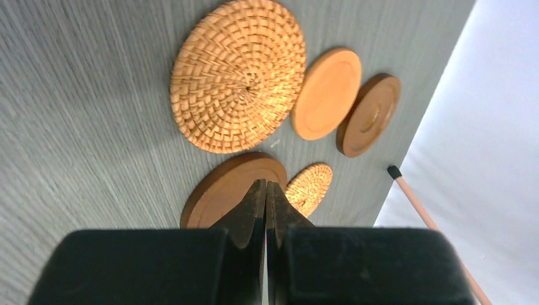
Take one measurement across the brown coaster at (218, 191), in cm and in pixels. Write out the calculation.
True size ≈ 9.2 cm
Edge pixels: (182, 211), (280, 162)
Size in the image = √((280 - 182)² + (211 - 162)²) = 110 px
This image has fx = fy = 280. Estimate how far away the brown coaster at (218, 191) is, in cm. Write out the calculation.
Distance from the camera = focal length × true size / size in the image = 280 × 9.2 / 110 = 23.4 cm
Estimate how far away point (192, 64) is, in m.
0.151
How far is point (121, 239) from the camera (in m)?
0.033
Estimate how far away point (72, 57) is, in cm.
11.8
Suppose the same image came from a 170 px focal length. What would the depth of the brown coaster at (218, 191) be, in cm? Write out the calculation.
Distance from the camera = focal length × true size / size in the image = 170 × 9.2 / 110 = 14.2 cm
